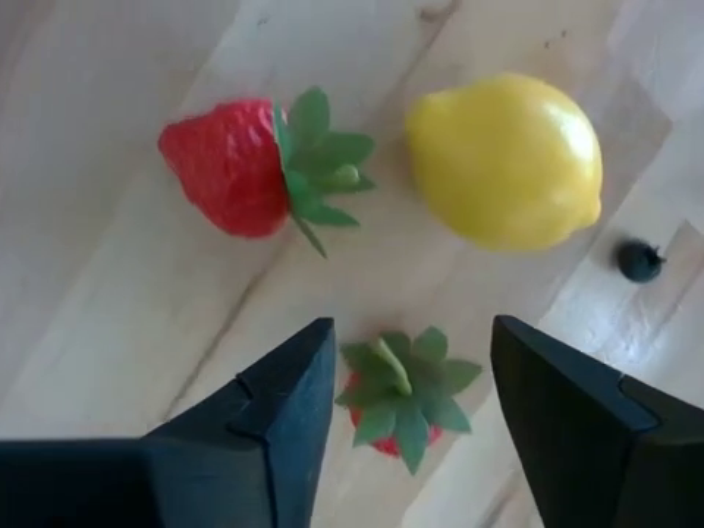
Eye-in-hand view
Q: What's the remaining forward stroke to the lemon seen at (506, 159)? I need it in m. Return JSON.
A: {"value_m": 0.014}
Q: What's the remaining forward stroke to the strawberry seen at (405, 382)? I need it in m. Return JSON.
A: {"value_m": 0.014}
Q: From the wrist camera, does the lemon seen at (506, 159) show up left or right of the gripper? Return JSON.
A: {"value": "right"}
